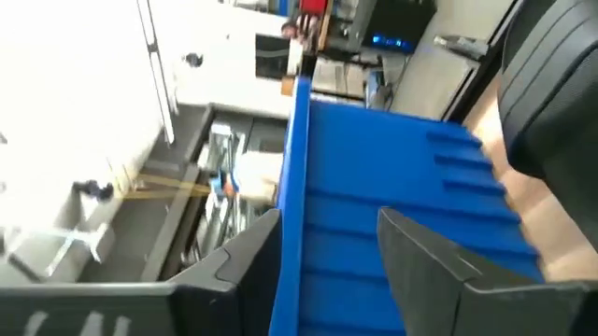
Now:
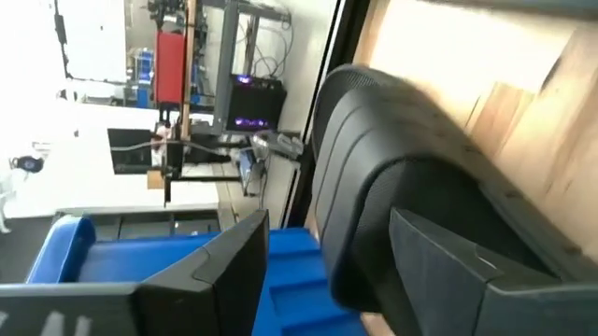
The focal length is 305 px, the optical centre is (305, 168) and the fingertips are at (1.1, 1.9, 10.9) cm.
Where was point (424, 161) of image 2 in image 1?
out of view
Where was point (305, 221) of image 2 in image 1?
[464, 119]
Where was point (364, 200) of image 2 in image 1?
[572, 74]
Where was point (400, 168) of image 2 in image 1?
out of view
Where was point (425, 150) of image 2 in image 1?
out of view
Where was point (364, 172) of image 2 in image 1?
[580, 49]
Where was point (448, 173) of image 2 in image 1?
out of view
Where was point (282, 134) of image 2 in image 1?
[463, 38]
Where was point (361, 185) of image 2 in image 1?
[572, 61]
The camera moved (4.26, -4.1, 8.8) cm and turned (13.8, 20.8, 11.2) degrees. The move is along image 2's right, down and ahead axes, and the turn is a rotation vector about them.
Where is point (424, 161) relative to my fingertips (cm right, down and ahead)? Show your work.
In image 1: out of view, so can't triangulate
Estimated depth ≈ 10.6 cm
Right of the camera = (x − centre x) × depth / focal length = (424 − 305) × 10.6 / 305 = 4.1 cm
Down from the camera = (y − centre y) × depth / focal length = (161 − 168) × 10.6 / 305 = -0.2 cm
Offset = (right, down, depth) − fingertips = (4.1, -0.2, 10.6) − (1.1, 1.9, 10.9) = (3.0, -2.1, -0.3) cm
If I closed now, would that point be between the fingertips? no
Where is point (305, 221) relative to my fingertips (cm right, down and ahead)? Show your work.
In image 1: (464, 119)
Lens distortion: small
Corrected for the turn = (464, 119) rotated by (-13.8, -20.8, -11.2) degrees = (336, 178)
Shift in y = 178 − 221 = -43 px
Pixels from centre = 178 − 168 = 10 px
Depth = (focal length × move down − pixels from centre × move ahead) / shift = (305 × (-4.1) − 10 × 8.8) / (-43) = (-1250.5 − 88) / (-43) = -1338.5 / (-43) = 31.1 cm
Right of the camera = (x − centre x) × depth / focal length = (305 − 305) × 31.1 / 305 = 0.0 cm
Down from the camera = (y − centre y) × depth / focal length = (221 − 168) × 31.1 / 305 = 5.4 cm
Offset = (right, down, depth) − fingertips = (0.0, 5.4, 31.1) − (1.1, 1.9, 10.9) = (-1.1, 3.5, 20.2) cm
If I closed now, would that point be between the fingertips? no
